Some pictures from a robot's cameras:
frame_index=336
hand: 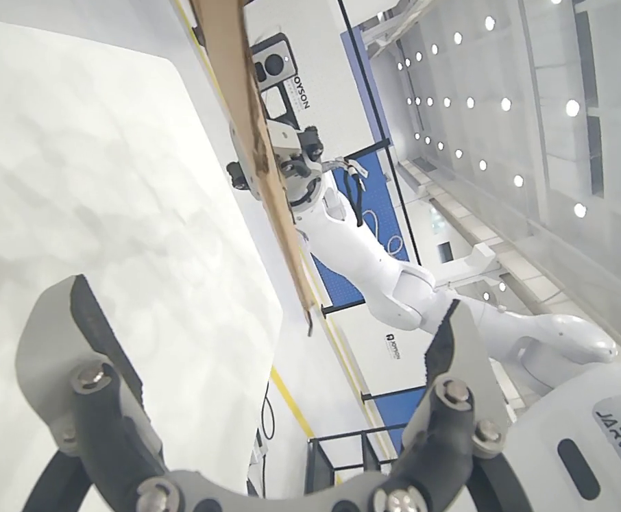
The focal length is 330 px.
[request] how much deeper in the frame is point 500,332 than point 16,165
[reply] 27.8 centimeters
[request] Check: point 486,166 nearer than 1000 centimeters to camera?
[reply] Yes
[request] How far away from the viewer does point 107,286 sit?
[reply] 30.6 centimeters
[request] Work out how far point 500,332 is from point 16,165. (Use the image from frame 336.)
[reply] 64.2 centimeters
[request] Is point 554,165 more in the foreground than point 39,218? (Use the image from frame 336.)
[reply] No
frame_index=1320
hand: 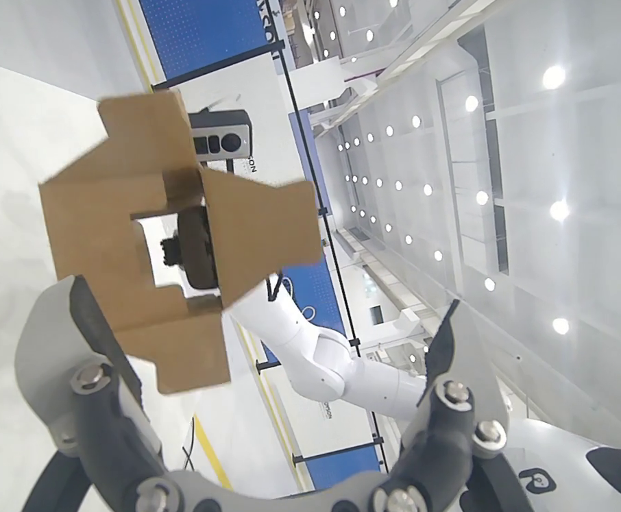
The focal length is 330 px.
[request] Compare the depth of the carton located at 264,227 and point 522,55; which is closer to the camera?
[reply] The carton located at 264,227
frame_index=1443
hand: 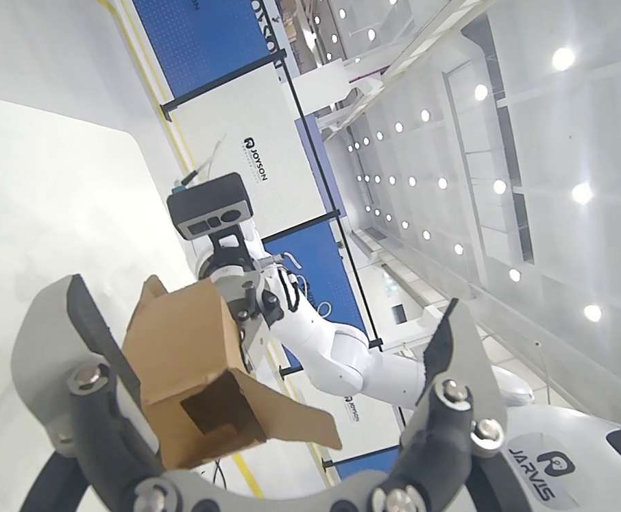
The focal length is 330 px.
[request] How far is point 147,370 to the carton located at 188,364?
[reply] 3.0 centimeters
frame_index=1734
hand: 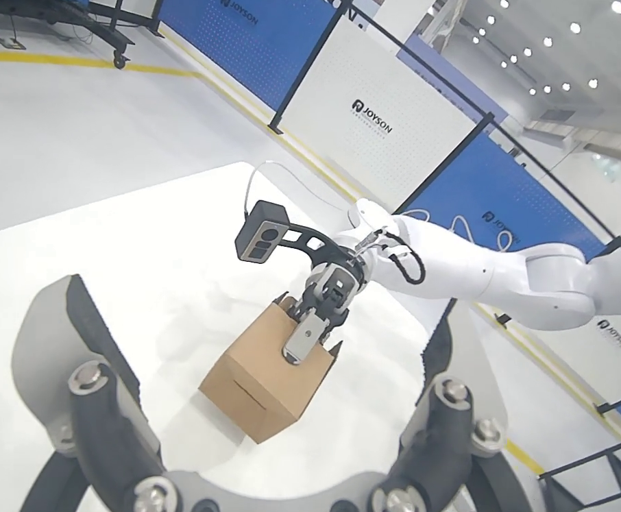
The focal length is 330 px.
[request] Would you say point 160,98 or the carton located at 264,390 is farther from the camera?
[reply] Point 160,98
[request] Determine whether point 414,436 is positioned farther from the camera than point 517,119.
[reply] No
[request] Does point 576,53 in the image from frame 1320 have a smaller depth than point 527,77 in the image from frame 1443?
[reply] Yes
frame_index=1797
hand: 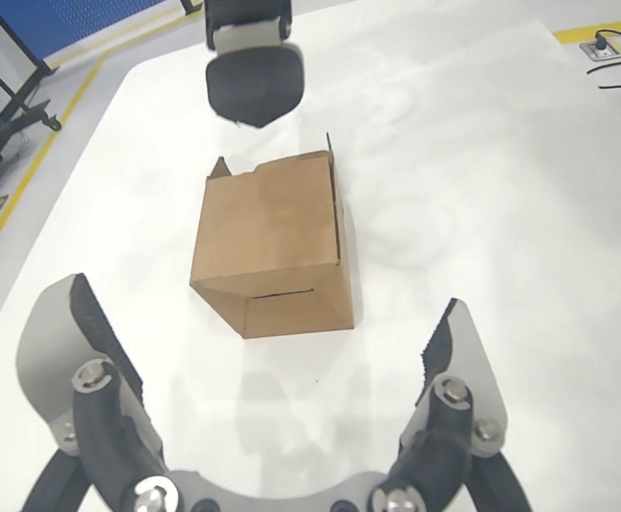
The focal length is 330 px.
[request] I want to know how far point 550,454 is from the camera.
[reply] 16.0 centimeters
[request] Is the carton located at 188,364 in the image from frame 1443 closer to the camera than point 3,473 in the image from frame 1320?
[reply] Yes
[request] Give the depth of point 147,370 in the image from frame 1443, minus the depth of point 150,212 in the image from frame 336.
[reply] -22.3 centimeters
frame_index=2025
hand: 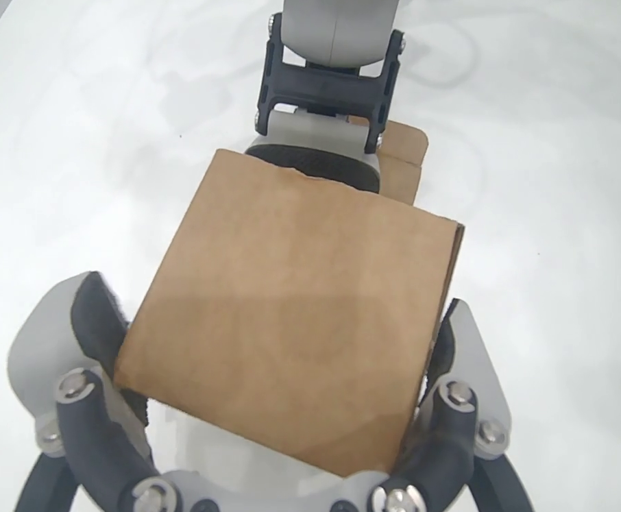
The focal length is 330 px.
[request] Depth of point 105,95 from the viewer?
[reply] 21.4 centimeters
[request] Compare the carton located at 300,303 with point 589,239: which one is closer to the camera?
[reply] The carton located at 300,303
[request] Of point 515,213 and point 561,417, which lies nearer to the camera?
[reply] Point 561,417
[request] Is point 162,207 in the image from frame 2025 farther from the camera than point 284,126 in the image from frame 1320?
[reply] No
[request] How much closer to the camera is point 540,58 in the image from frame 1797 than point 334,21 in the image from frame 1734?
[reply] 229.2 centimeters
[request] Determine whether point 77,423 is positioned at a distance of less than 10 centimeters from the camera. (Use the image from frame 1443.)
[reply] Yes
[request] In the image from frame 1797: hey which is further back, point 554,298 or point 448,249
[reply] Point 448,249
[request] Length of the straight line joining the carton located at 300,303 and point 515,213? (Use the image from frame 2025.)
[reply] 16.5 centimeters
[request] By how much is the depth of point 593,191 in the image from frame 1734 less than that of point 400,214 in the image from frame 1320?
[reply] 203.5 centimeters
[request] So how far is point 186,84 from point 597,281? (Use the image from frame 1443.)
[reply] 491.1 centimeters
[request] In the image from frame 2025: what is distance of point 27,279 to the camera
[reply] 16.6 centimeters
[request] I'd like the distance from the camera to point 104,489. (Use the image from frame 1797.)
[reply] 5.4 centimeters
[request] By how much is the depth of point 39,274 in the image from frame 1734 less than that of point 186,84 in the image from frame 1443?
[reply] 250.6 centimeters
